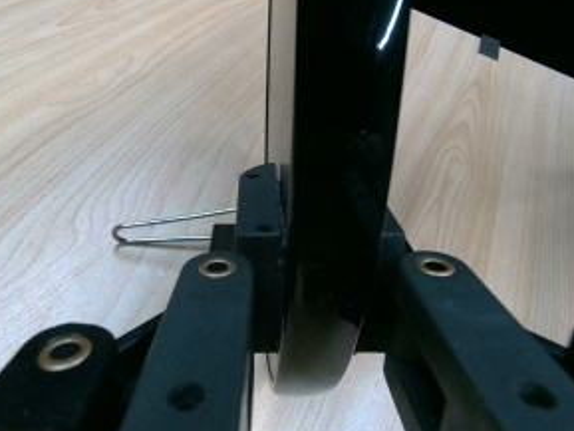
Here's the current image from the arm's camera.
Measured in 3D, the distance from the spot at pixel 424,38 to the plate seen at 336,124 is 426 mm.
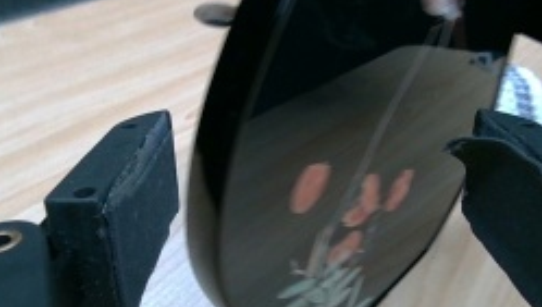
Measured in 3D, the distance from the spot at pixel 292,105 to the spot at pixel 301,177 is 26 mm.
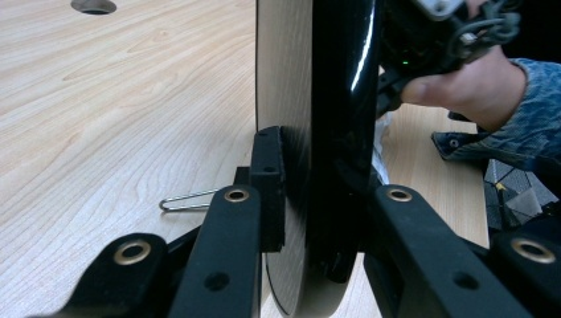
Measured in 3D, the distance from the spot at pixel 185,249 to the small metal paper clip seen at 188,200 is 155 mm.
